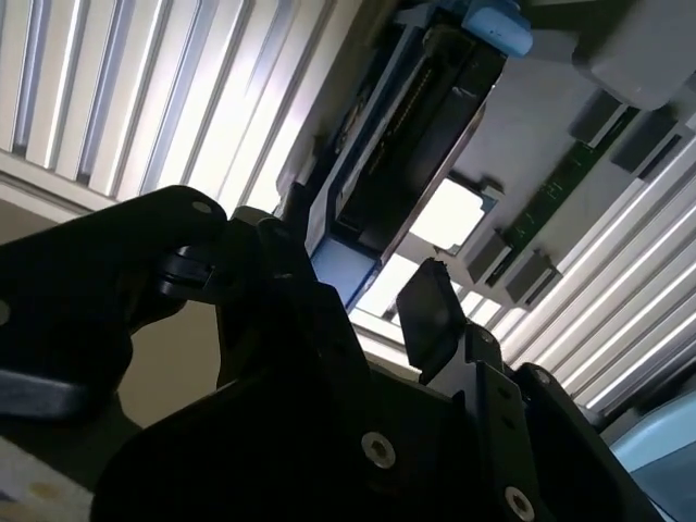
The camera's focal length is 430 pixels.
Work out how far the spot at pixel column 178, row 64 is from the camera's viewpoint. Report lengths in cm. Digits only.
25.0
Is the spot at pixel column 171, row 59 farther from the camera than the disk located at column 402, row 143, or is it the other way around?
spot at pixel column 171, row 59
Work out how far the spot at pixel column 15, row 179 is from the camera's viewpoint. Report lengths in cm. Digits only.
29.2
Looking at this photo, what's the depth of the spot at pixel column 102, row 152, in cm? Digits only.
27.9
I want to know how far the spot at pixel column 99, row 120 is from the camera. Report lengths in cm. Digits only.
26.8
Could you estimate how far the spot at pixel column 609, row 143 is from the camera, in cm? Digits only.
23.7
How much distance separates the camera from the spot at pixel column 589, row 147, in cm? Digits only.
24.6
